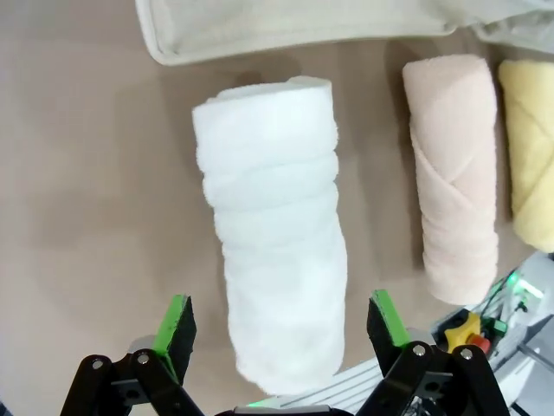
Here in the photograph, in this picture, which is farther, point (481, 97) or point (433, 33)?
point (433, 33)

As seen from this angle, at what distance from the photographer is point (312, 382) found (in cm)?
20.4

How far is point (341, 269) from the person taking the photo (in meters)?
0.20

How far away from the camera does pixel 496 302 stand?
1.983ft

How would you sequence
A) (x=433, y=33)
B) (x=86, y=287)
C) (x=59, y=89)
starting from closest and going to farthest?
(x=59, y=89) < (x=86, y=287) < (x=433, y=33)

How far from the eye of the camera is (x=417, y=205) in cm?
27.9

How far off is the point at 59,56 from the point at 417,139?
0.930ft

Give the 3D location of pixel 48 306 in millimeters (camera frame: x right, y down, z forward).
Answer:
(-190, 77, 203)

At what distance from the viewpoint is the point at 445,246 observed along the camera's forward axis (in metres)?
0.24

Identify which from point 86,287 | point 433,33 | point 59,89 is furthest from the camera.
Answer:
point 433,33

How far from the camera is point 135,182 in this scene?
0.676 ft

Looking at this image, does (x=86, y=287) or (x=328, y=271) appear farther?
(x=86, y=287)

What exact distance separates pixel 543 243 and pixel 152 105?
429 mm

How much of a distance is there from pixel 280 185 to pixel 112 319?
7.10 inches

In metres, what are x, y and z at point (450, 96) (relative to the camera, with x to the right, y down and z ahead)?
(0.128, -0.085, 0.193)

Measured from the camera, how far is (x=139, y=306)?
0.23 m

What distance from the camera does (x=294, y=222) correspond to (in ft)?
0.55

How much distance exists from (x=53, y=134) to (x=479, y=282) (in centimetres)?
36.8

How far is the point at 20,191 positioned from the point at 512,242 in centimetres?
55.1

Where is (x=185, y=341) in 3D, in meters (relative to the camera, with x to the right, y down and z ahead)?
(-0.038, 0.053, 0.119)

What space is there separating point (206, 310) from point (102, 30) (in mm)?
232

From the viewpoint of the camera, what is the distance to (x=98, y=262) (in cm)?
21.0

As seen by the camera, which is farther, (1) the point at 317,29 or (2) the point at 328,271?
(1) the point at 317,29
